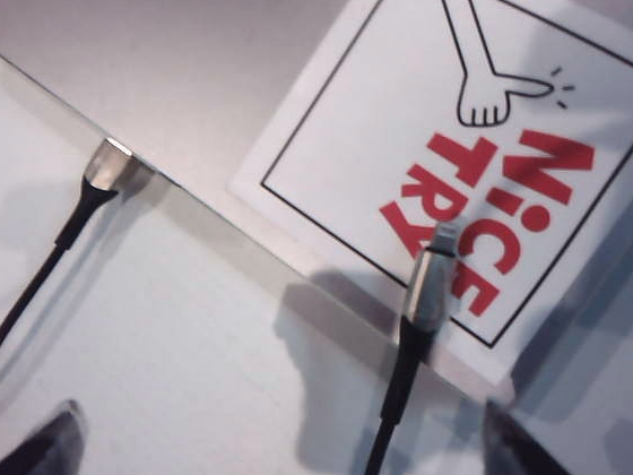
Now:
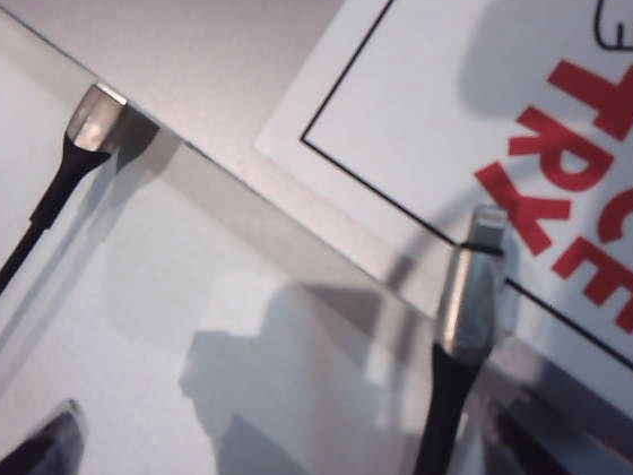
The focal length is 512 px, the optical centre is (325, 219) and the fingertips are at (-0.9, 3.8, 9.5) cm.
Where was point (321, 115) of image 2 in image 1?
[275, 167]
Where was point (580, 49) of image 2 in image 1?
[447, 125]
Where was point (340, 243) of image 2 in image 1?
[289, 258]
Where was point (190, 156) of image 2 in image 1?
[180, 194]
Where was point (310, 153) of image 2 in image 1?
[267, 193]
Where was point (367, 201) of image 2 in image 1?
[307, 228]
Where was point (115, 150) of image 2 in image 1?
[122, 189]
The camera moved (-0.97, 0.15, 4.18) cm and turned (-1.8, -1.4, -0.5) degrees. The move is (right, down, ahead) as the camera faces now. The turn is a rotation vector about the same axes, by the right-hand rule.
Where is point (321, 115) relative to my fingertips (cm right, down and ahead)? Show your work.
Same point in image 1: (275, 167)
Lens distortion: small
With the camera's turn undone = (275, 167) rotated by (1.8, 1.4, 0.5) degrees = (288, 150)
Shift in y = 150 − 115 = 35 px
Pixels from centre = 150 − 219 = -69 px
Depth = (focal length × move down − pixels from centre × move ahead) ÷ shift = (512 × 0.15 − (-69) × 4.18) ÷ 35 = (76.8 − (-288.42)) ÷ 35 = 365.22 ÷ 35 = 10.4 cm
Right of the camera = (x − centre x) × depth ÷ focal length = (321 − 325) × 10.4 ÷ 512 = -0.1 cm
Down from the camera = (y − centre y) × depth ÷ focal length = (115 − 219) × 10.4 ÷ 512 = -2.1 cm
Offset = (right, down, depth) − fingertips = (-0.1, -2.1, 10.4) − (-0.9, 3.8, 9.5) = (0.8, -5.9, 0.9) cm
Between the fingers? no
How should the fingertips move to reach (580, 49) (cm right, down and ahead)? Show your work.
Same point in image 1: (447, 125)
Lens distortion: small
With the camera's turn undone = (447, 125) rotated by (1.8, 1.4, 0.5) degrees = (462, 109)
Shift in x = 462 − 580 = -118 px
Pixels from centre = 462 − 325 = 137 px
Depth = (focal length × move right − pixels from centre × move ahead) ÷ shift = (512 × (-0.97) − 137 × 4.18) ÷ (-118) = (-496.64 − 572.66) ÷ (-118) = -1069.3 ÷ (-118) = 9.1 cm
Right of the camera = (x − centre x) × depth ÷ focal length = (580 − 325) × 9.1 ÷ 512 = 4.5 cm
Down from the camera = (y − centre y) × depth ÷ focal length = (49 − 219) × 9.1 ÷ 512 = -3.0 cm
Offset = (right, down, depth) − fingertips = (4.5, -3.0, 9.1) − (-0.9, 3.8, 9.5) = (5.4, -6.8, -0.4) cm
Between the fingers? no
